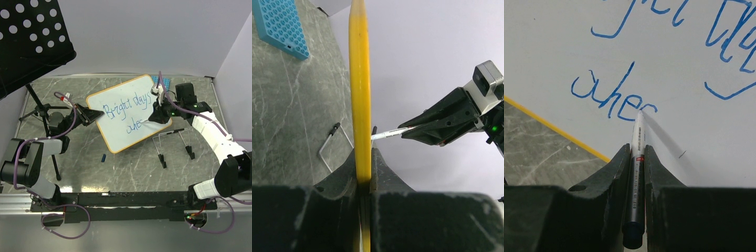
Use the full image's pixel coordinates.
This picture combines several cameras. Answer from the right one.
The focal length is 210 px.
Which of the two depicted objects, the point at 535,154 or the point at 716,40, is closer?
the point at 716,40

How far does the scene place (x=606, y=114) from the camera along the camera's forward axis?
0.215m

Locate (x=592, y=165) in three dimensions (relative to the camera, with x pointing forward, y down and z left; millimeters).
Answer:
(352, 66, 61)

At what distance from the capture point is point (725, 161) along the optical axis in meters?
0.187

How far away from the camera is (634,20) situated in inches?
6.93

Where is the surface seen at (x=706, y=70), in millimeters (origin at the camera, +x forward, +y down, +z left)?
(168, -46, -64)

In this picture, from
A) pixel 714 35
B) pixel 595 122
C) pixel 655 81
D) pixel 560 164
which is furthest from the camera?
pixel 560 164

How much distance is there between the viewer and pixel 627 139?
8.50 inches

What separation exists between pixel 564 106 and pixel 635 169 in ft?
0.446

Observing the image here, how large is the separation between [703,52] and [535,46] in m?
0.165

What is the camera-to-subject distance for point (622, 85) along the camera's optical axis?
7.83 inches

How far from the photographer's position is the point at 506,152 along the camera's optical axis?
390mm

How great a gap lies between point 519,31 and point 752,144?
0.251 metres

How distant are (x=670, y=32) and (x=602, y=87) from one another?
3.21 inches

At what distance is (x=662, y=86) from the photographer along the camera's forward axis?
0.186 meters

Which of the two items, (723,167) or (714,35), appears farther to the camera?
(723,167)

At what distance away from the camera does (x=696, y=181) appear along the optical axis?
0.203 m
